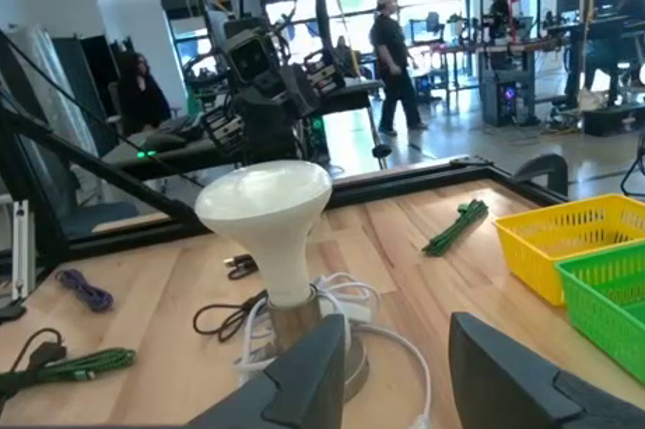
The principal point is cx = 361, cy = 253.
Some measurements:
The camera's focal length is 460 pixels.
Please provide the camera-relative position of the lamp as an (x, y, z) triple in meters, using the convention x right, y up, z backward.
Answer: (-0.060, 0.030, -0.277)
